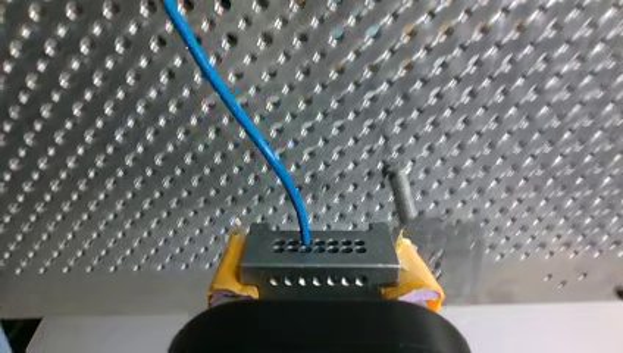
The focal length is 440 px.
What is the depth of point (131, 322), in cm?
42.2
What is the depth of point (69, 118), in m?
0.282
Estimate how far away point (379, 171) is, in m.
0.310
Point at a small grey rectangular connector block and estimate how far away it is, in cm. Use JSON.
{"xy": [343, 268], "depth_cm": 11.3}
